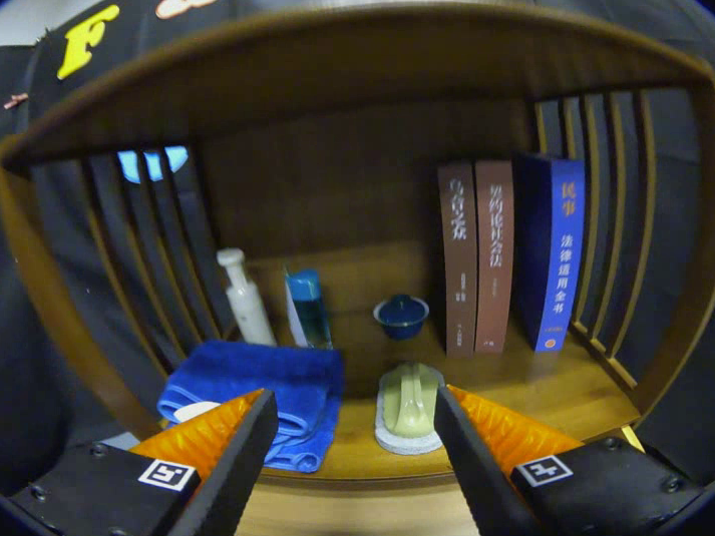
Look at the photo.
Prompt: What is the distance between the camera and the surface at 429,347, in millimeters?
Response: 429 mm

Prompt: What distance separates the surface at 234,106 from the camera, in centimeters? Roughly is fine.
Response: 27 cm

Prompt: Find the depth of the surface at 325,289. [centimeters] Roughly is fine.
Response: 54 cm

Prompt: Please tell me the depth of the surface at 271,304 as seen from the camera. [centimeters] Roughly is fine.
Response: 56 cm

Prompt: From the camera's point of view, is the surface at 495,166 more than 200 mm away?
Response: yes

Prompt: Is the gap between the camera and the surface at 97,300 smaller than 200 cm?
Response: yes

